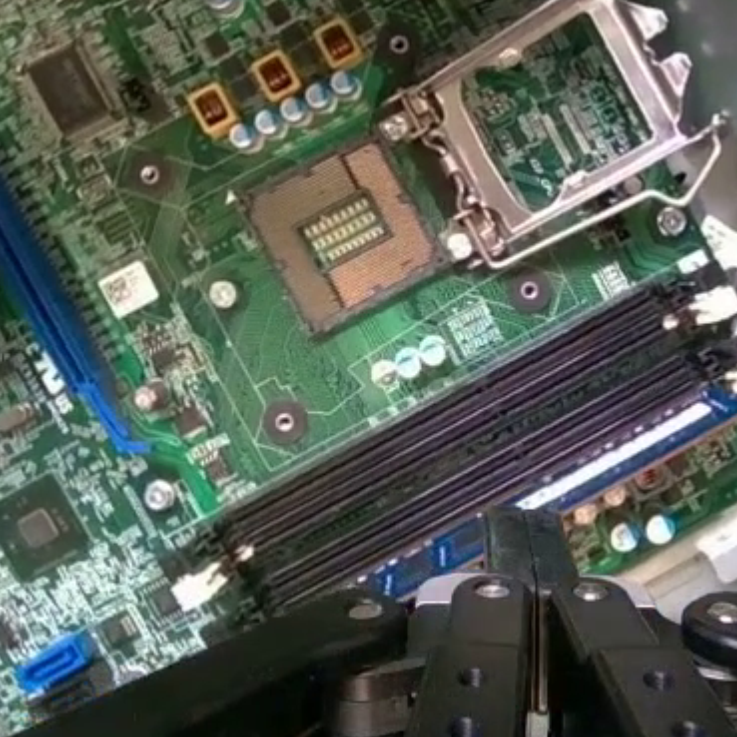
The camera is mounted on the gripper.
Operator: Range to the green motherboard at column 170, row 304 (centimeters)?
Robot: 21.2 centimeters or so.
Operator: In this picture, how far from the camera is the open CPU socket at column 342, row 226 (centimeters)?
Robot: About 21.3 centimeters from the camera.
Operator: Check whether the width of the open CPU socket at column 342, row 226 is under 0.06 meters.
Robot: Yes.
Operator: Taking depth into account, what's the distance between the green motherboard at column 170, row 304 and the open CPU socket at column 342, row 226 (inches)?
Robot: Somewhere around 2.0 inches.
